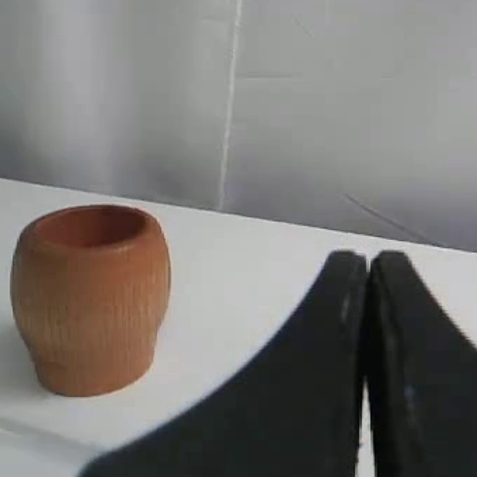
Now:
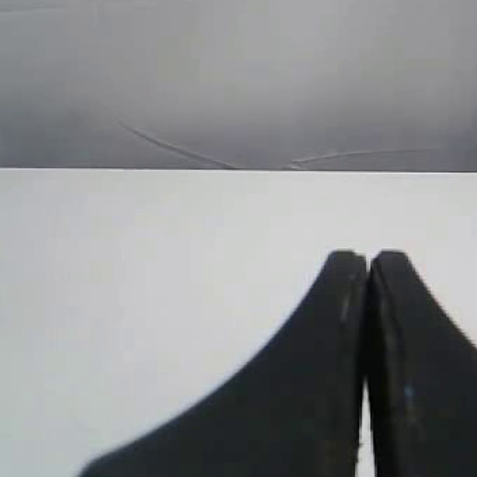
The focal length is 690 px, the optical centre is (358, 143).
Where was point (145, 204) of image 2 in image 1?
hidden
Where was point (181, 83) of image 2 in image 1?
[398, 157]
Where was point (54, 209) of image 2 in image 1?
[278, 263]
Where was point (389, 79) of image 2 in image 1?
out of view
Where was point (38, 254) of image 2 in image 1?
[265, 305]
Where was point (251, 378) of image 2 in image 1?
on the gripper
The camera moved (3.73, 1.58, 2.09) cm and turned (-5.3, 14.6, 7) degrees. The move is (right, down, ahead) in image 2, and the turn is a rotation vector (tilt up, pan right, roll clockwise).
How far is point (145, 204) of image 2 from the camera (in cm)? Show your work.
Match in image 1: hidden, so can't triangulate
Depth by eye ≈ 65.0 cm
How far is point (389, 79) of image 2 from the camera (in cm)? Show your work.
Match in image 1: out of view, so can't triangulate
Depth by eye ≈ 81.4 cm
